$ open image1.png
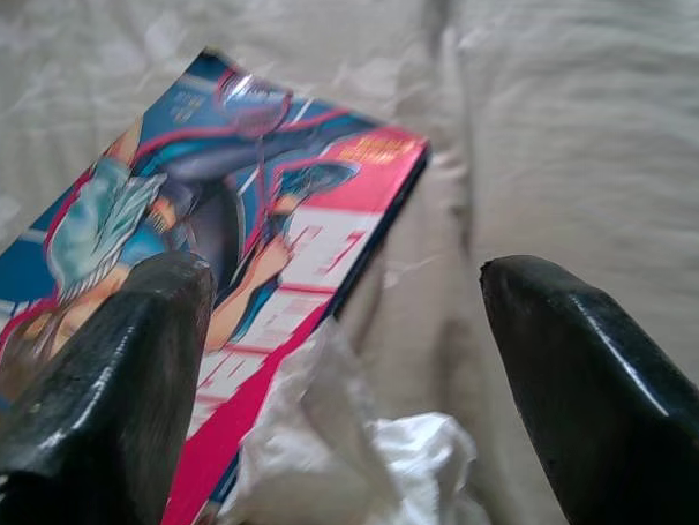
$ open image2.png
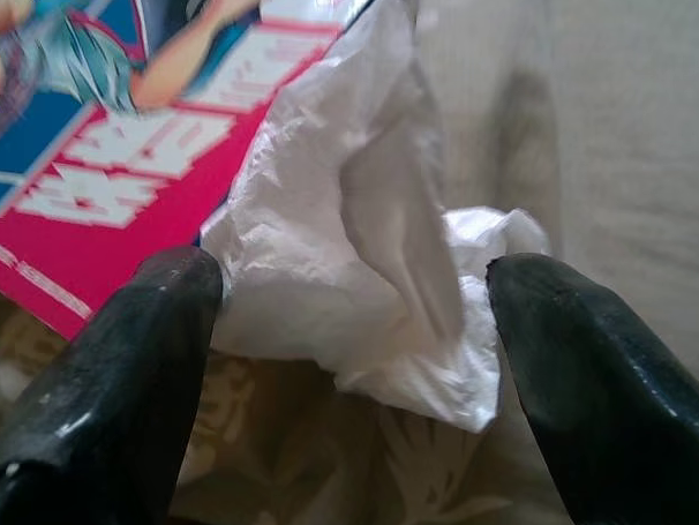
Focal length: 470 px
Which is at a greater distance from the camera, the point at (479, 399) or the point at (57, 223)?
the point at (57, 223)
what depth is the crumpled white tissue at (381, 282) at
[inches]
about 3.7 inches
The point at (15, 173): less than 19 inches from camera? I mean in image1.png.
yes
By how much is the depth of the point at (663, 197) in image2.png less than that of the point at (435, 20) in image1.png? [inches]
5.2 inches
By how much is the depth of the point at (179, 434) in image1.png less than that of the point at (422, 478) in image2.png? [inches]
1.1 inches
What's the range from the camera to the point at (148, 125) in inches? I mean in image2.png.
about 4.4 inches
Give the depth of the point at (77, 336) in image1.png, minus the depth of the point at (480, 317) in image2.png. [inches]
-1.3 inches
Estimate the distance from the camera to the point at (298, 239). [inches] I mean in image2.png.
about 3.7 inches
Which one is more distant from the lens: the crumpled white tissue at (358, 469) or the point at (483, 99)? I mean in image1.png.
the point at (483, 99)
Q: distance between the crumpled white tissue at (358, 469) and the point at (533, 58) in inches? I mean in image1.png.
about 8.7 inches
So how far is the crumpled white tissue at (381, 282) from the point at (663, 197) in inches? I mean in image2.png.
about 3.2 inches
